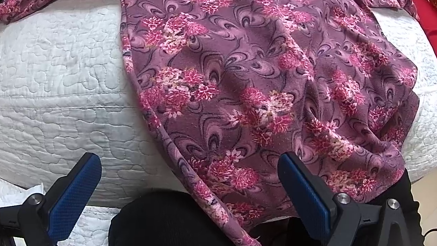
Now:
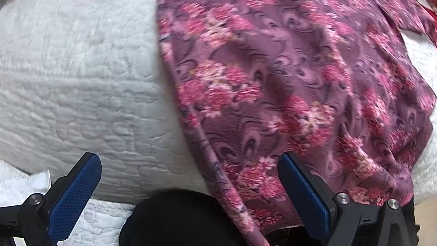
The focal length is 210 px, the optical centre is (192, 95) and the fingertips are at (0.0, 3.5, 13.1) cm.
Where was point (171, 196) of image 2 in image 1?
[152, 197]
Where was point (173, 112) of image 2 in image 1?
[138, 117]
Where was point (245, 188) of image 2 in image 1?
[217, 182]
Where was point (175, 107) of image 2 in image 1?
[139, 112]
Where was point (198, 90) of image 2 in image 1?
[159, 94]
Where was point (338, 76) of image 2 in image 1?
[295, 63]
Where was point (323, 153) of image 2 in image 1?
[288, 139]
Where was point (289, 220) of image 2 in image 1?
[271, 212]
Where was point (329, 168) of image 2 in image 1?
[300, 155]
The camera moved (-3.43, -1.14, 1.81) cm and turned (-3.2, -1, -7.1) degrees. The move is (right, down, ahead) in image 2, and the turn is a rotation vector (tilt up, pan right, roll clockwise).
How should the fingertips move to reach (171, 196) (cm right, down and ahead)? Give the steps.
In image 1: (152, 197)
Lens distortion: too large to triangulate
Depth by eye ≈ 19.9 cm
Right of the camera ≈ -2.2 cm
Down from the camera ≈ 10.5 cm
From the fingertips = (right, down, depth) - fingertips = (-2.2, 10.5, 19.9) - (0.0, 3.5, 13.1) = (-2.2, 7.0, 6.8) cm
Between the fingers? no
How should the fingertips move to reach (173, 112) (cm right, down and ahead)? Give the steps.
In image 1: (138, 117)
Lens distortion: small
With the camera's turn undone = (138, 117) rotated by (3.2, 1, 7.1) degrees = (140, 99)
Parallax in x = 140 - 173 = -33 px
Pixels from centre = 140 - 192 = -52 px
Depth = (focal length · move right - pixels from centre · move ahead) / parallax = (210 · (-3.43) - (-52) · 1.81) / (-33) = (-720.3 - (-94.12)) / (-33) = -626.18 / (-33) = 19.0 cm
Right of the camera = (x - centre x) · depth / focal length = (173 - 192) · 19.0 / 210 = -1.7 cm
Down from the camera = (y - centre y) · depth / focal length = (112 - 95) · 19.0 / 210 = 1.5 cm
From the fingertips = (right, down, depth) - fingertips = (-1.7, 1.5, 19.0) - (0.0, 3.5, 13.1) = (-1.7, -2.0, 5.9) cm
Between the fingers? no
